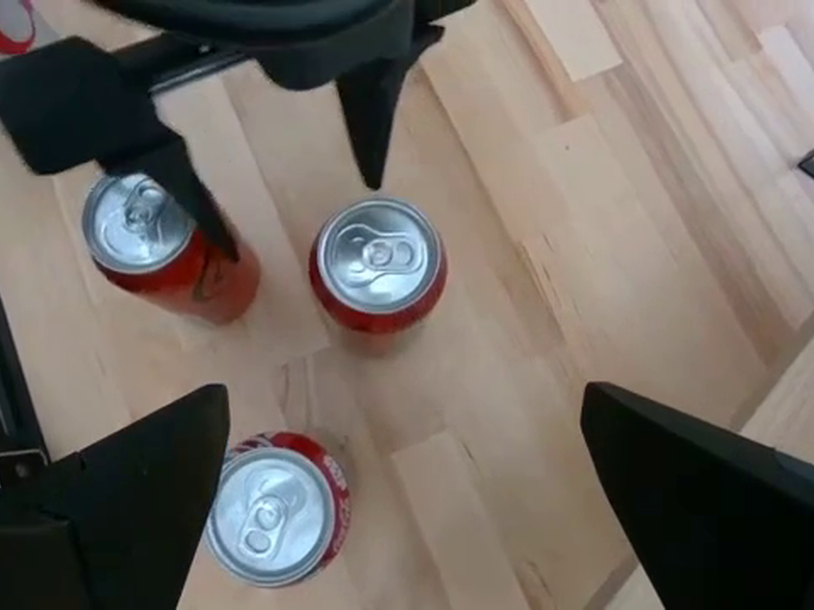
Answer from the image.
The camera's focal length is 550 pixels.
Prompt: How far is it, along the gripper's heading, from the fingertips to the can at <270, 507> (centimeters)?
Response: About 8.4cm.

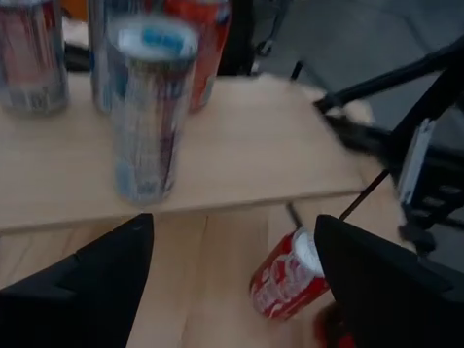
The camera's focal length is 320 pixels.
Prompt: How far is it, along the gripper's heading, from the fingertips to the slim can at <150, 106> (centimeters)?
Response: About 10.7cm.

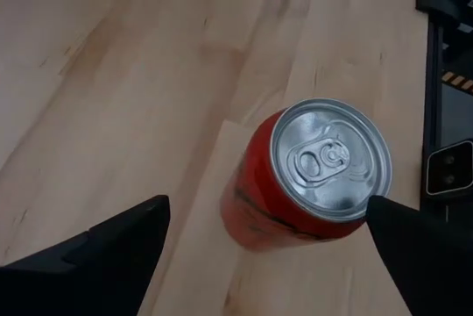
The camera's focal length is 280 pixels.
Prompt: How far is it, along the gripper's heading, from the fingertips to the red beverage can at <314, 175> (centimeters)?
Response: About 0.8cm.

